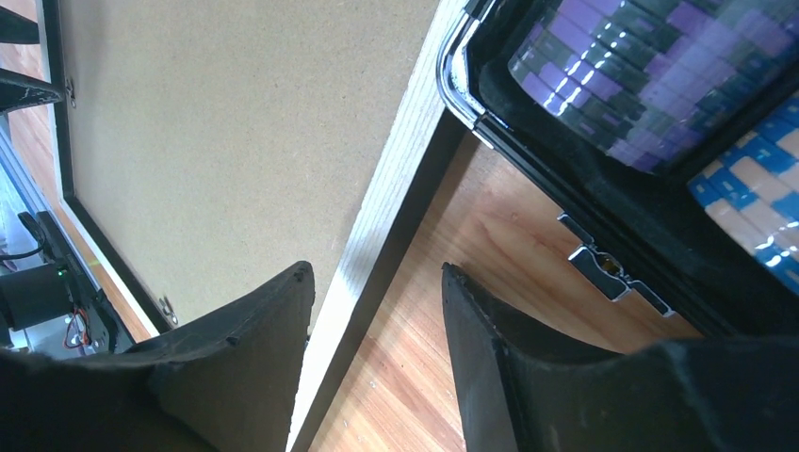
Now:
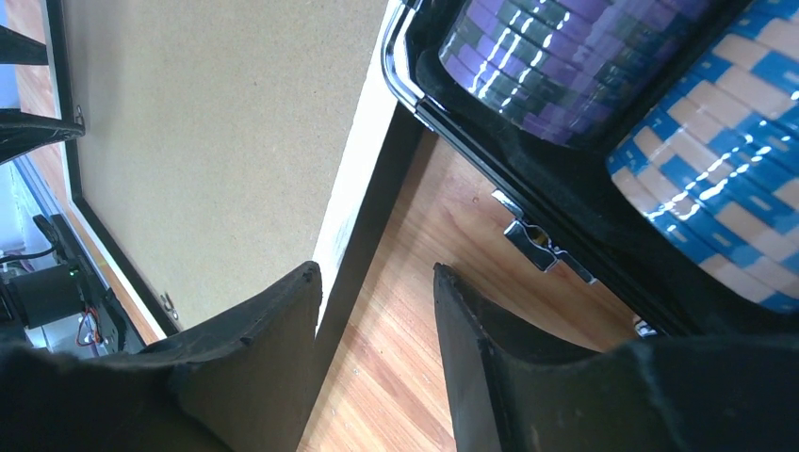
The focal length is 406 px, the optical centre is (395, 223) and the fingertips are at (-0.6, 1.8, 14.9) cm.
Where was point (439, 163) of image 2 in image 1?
[476, 176]
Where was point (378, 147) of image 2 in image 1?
[418, 158]
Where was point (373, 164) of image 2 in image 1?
[411, 176]
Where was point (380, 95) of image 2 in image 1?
[421, 104]
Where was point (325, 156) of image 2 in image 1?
[352, 165]
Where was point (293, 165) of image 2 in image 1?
[315, 172]
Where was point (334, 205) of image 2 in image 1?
[363, 216]
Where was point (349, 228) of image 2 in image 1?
[380, 240]
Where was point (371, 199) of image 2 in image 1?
[405, 211]
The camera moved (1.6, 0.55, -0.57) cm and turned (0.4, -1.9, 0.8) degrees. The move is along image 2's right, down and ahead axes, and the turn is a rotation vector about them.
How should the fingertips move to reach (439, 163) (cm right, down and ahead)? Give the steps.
Match in image 1: (476, 176)
Lens distortion: small
Without the rotation = (476, 176) rotated by (-0.4, 1.9, -0.8) degrees = (489, 177)
Shift in x = 489 − 439 = 50 px
Pixels from centre = 489 − 395 = 94 px
Depth = (focal length × move right − pixels from centre × move ahead) ÷ shift = (406 × 1.6 − 94 × (-0.57)) ÷ 50 = (649.6 − (-53.58)) ÷ 50 = 703.18 ÷ 50 = 14.1 cm
Right of the camera = (x − centre x) × depth ÷ focal length = (439 − 395) × 14.1 ÷ 406 = 1.5 cm
Down from the camera = (y − centre y) × depth ÷ focal length = (163 − 223) × 14.1 ÷ 406 = -2.1 cm
Offset = (right, down, depth) − fingertips = (1.5, -2.1, 14.1) − (-0.6, 1.8, 14.9) = (2.1, -3.9, -0.8) cm
Between the fingers? no
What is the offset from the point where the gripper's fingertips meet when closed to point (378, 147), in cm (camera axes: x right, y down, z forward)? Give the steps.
Match in image 1: (418, 158)
Lens distortion: small
Without the rotation = (418, 158) rotated by (-0.4, 1.9, -0.8) degrees = (431, 160)
Shift in x = 431 − 378 = 53 px
Pixels from centre = 431 − 395 = 36 px
Depth = (focal length × move right − pixels from centre × move ahead) ÷ shift = (406 × 1.6 − 36 × (-0.57)) ÷ 53 = (649.6 − (-20.52)) ÷ 53 = 670.12 ÷ 53 = 12.6 cm
Right of the camera = (x − centre x) × depth ÷ focal length = (378 − 395) × 12.6 ÷ 406 = -0.5 cm
Down from the camera = (y − centre y) × depth ÷ focal length = (147 − 223) × 12.6 ÷ 406 = -2.4 cm
Offset = (right, down, depth) − fingertips = (-0.5, -2.4, 12.6) − (-0.6, 1.8, 14.9) = (0.1, -4.2, -2.3) cm
Between the fingers? no
